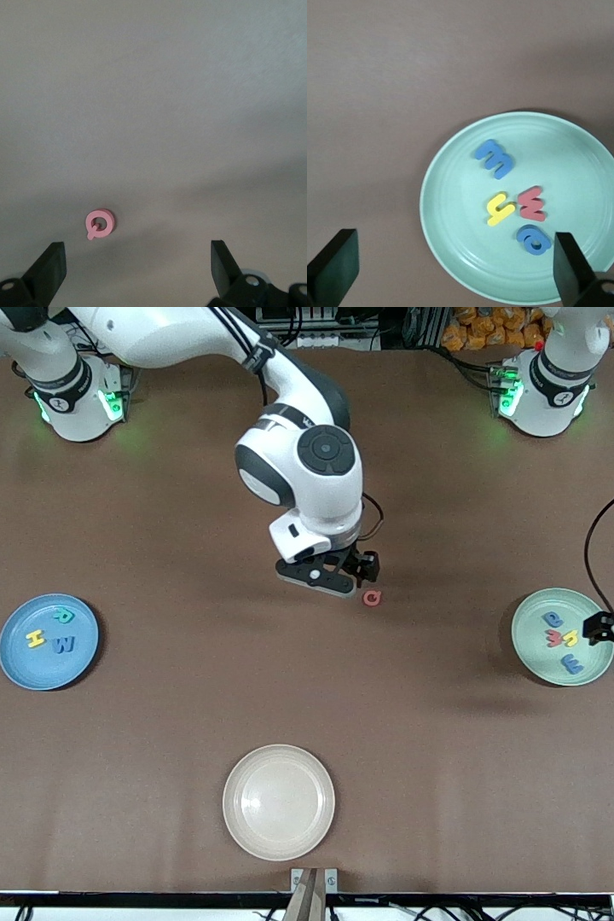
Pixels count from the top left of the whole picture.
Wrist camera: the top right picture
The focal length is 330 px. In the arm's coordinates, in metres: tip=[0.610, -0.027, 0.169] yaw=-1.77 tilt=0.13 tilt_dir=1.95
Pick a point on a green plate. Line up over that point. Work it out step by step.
Green plate: at (578, 171)
Where the gripper would land: (485, 158)
Offset right in the image ≈ 0.091 m
Offset up in the image ≈ -0.012 m
Image right, in the arm's axes = (cos(yaw), sin(yaw)) = (cos(-1.77), sin(-1.77)) = (-0.198, -0.980)
Image up, in the arm's axes = (-sin(yaw), cos(yaw)) = (0.980, -0.198)
Move = offset right × image right + offset up × image up = 0.091 × (-0.198, -0.980) + (-0.012) × (0.980, -0.198) = (-0.030, -0.087) m
New position = tip + move = (0.610, -0.027) + (-0.030, -0.087) = (0.580, -0.114) m
Distance to move = √((-0.030)² + (-0.087)²) = 0.092 m
Lined up to begin with (within 0.02 m)? 0.092 ≥ 0.02, so no
